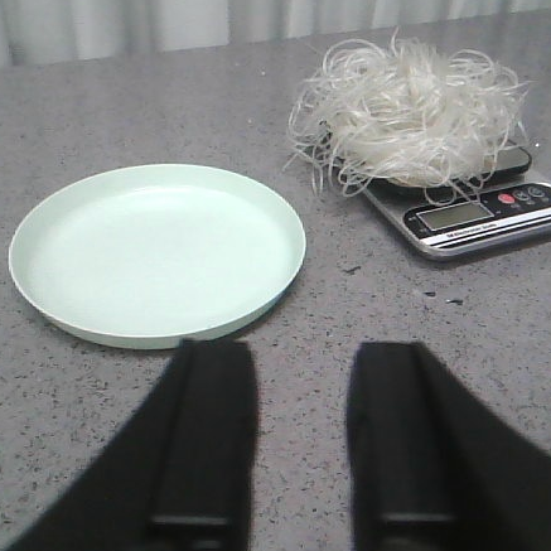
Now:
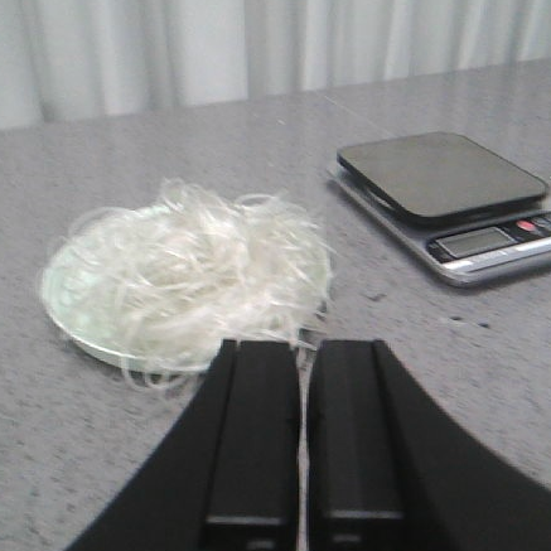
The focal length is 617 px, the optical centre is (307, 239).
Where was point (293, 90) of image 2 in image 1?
[276, 37]
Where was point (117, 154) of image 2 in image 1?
[89, 104]
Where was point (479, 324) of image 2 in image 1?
[452, 300]
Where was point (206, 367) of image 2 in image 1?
[174, 343]
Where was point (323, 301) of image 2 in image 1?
[298, 273]
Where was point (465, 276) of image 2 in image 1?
[442, 251]
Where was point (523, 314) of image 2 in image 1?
[496, 291]
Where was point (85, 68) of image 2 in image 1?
[55, 8]
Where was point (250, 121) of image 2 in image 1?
[229, 71]
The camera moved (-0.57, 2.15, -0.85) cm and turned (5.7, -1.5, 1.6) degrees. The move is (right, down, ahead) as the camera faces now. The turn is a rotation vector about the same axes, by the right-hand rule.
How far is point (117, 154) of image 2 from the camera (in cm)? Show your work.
Same point in image 1: (89, 104)
Lens distortion: small
With the camera's turn undone = (89, 104) rotated by (-5.7, 1.5, -1.6) degrees = (108, 174)
Shift in y = 174 − 154 = 20 px
Pixels from centre = 174 − 239 = -65 px
Depth = (focal length × move down − pixels from centre × move ahead) ÷ shift = (617 × 2.15 − (-65) × (-0.85)) ÷ 20 = (1326.55 − 55.25) ÷ 20 = 1271.3 ÷ 20 = 63.6 cm
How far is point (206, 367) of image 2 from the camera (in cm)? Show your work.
Same point in image 1: (174, 343)
Lens distortion: small
With the camera's turn undone = (174, 343) rotated by (-5.7, 1.5, -1.6) degrees = (192, 410)
Shift in y = 410 − 367 = 43 px
Pixels from centre = 410 − 239 = 171 px
Depth = (focal length × move down − pixels from centre × move ahead) ÷ shift = (617 × 2.15 − 171 × (-0.85)) ÷ 43 = (1326.55 − (-145.35)) ÷ 43 = 1471.9 ÷ 43 = 34.2 cm
